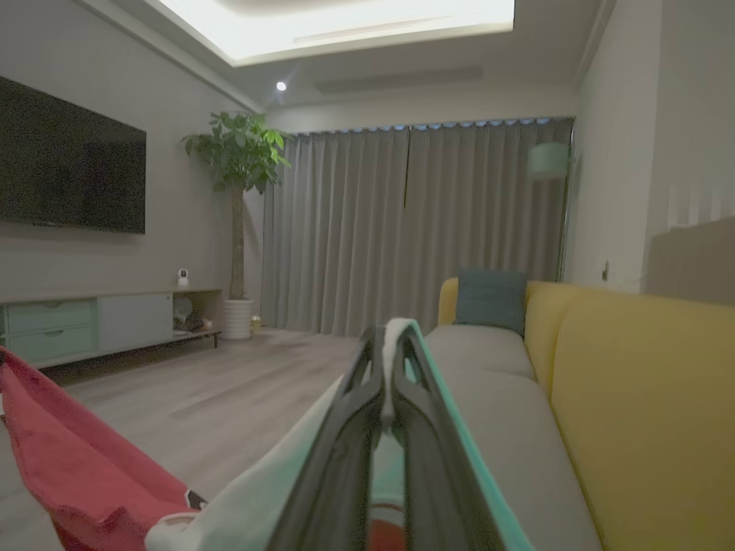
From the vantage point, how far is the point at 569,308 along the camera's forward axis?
1224mm

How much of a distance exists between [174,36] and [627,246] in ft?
10.847

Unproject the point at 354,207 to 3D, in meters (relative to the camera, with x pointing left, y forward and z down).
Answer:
(0.122, 3.871, -0.683)

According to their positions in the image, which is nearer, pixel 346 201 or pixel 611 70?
pixel 611 70

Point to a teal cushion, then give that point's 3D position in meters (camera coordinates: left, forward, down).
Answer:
(491, 301), at (-0.832, 2.497, 0.173)

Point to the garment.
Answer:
[84, 475]

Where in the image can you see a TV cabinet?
[84,326]

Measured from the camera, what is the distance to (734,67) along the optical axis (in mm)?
1301

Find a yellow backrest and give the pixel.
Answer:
(698, 405)

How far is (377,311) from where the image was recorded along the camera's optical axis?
12.339 ft

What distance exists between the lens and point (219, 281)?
346.8cm

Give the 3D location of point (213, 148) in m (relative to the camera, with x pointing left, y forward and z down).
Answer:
(1.251, 3.221, -1.037)

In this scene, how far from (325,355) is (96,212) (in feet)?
5.879

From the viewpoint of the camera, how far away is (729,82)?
1.306 m

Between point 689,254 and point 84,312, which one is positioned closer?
point 689,254

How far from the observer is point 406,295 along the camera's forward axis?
3.688 meters

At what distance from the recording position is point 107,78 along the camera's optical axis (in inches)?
99.60

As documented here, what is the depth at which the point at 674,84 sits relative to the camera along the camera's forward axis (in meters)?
1.372

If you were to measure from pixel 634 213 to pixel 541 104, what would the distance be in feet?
7.027

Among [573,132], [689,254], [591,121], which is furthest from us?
[573,132]

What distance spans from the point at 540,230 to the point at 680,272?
2.304 metres

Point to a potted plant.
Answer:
(237,222)
